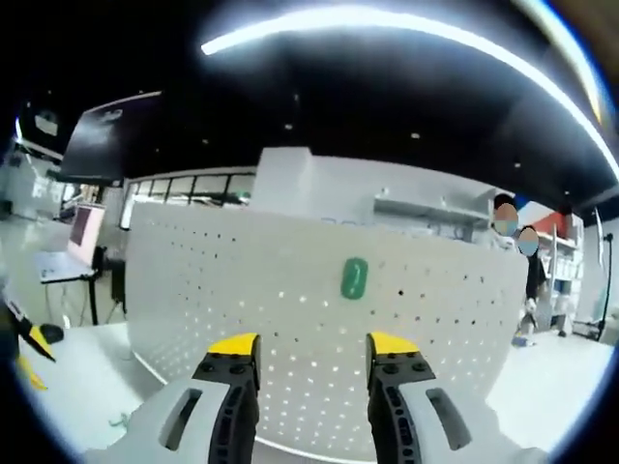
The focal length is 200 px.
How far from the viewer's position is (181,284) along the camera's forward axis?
264mm

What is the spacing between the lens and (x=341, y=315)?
209 millimetres

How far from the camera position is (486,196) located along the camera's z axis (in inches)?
74.35

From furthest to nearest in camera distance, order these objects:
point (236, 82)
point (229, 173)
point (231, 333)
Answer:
1. point (229, 173)
2. point (236, 82)
3. point (231, 333)

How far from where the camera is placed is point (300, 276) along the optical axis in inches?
8.79

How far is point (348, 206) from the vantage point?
104.68 inches

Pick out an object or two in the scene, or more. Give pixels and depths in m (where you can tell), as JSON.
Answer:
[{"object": "monitor", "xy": [82, 232]}, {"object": "plate", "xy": [242, 290], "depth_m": 0.238}, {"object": "green hook", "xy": [354, 278], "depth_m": 0.209}]

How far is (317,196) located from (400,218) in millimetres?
1154

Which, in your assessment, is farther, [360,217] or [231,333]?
[360,217]

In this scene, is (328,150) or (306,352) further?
(328,150)

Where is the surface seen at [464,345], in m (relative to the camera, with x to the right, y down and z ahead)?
(0.181, 0.127, 0.169)

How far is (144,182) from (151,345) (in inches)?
243.31

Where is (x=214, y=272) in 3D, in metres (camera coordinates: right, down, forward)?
(-0.133, 0.045, 0.251)

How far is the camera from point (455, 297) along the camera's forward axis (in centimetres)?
18.2

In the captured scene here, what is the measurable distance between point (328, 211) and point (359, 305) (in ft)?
8.378

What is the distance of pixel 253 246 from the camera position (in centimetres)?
24.0

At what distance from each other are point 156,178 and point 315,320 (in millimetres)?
6076

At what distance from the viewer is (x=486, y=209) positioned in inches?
73.39
